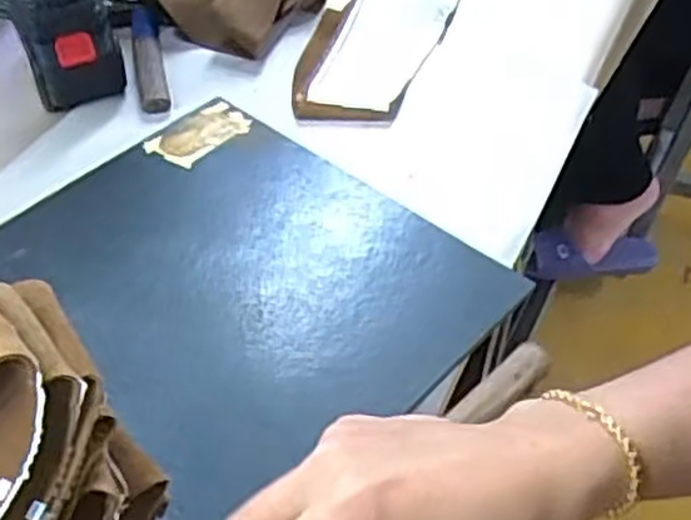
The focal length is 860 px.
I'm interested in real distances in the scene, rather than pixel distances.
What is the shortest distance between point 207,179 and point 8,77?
9.62 inches

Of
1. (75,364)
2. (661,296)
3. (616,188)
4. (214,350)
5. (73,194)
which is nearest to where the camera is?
(75,364)

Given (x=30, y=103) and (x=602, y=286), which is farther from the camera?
(x=602, y=286)

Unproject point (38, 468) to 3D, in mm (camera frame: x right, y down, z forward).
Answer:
(-122, 82, 336)

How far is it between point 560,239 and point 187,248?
94.1 cm

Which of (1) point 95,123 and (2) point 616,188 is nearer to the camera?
(1) point 95,123

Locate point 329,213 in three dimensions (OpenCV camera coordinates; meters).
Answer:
(-0.011, -0.032, 0.597)

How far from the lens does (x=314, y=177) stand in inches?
24.49

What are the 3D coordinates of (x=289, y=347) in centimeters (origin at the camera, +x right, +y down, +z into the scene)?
(-3.5, 5.4, 53.1)

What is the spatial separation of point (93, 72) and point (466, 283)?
363 mm

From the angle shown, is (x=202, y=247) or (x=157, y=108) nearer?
(x=202, y=247)

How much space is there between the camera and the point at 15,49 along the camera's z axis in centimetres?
73.3

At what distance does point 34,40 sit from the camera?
2.176ft

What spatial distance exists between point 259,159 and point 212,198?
0.051 m

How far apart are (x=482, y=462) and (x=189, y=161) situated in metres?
0.394

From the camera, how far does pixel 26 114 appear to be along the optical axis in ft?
2.314

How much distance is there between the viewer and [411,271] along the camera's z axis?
1.849 feet

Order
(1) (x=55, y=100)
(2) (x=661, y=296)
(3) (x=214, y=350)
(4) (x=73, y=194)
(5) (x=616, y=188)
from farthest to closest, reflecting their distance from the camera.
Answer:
(2) (x=661, y=296) > (5) (x=616, y=188) > (1) (x=55, y=100) > (4) (x=73, y=194) > (3) (x=214, y=350)

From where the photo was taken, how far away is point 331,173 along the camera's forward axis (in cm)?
62.2

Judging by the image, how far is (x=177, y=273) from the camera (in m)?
0.564

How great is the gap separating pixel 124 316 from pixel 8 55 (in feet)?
1.083

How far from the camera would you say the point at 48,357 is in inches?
13.53

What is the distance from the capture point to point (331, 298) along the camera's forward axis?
0.550 m
